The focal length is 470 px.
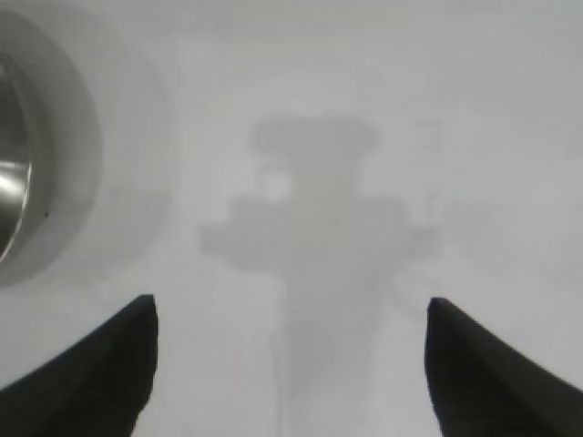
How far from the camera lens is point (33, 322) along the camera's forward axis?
1.280 ft

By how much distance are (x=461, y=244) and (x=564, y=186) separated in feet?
0.302

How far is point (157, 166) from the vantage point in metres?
0.384

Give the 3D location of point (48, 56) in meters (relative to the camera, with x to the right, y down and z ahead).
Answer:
(-0.192, -0.119, 0.369)

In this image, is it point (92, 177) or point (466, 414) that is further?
point (92, 177)

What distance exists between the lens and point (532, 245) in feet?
1.231

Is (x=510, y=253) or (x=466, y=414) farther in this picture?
(x=510, y=253)

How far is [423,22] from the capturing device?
0.374 m

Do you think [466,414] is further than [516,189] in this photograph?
No

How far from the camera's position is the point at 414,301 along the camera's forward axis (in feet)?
1.245

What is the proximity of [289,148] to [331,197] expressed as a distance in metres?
0.052

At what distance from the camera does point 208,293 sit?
385 mm

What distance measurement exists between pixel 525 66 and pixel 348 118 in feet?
0.472

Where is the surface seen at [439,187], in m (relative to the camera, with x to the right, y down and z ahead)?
(0.117, -0.017, 0.377)

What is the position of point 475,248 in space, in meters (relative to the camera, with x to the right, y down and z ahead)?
(0.145, 0.032, 0.377)

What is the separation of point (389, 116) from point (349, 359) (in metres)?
0.200

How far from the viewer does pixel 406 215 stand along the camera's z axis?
1.240ft

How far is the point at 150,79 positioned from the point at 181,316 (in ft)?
0.641

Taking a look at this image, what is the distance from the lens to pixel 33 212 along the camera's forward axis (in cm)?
32.3

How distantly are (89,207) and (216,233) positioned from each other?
10.6 cm

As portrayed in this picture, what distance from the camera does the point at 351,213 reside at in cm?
37.9
